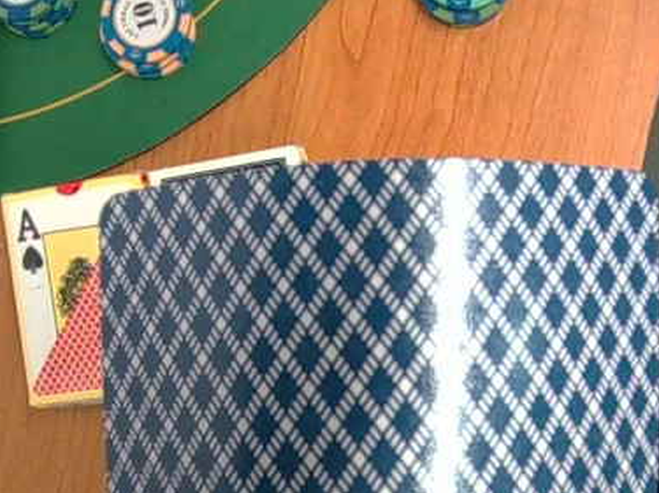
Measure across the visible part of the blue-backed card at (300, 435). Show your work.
Actual span ≈ 5.8 cm
Edge pixels: (106, 435), (656, 435)
Span in pixels = 656 - 106 = 550 px
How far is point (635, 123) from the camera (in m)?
0.279
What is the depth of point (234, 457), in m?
0.062
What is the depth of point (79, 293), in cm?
28.7
